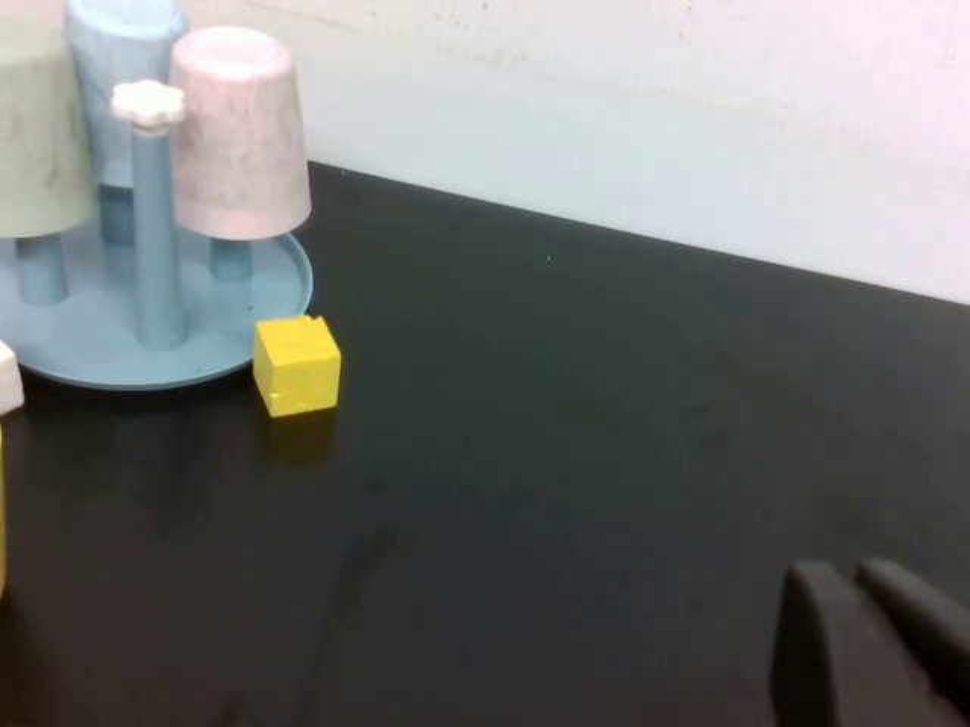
Prompt: Does the yellow block fit in 80 mm of space side to side?
[A] Yes
[B] No
Response: A

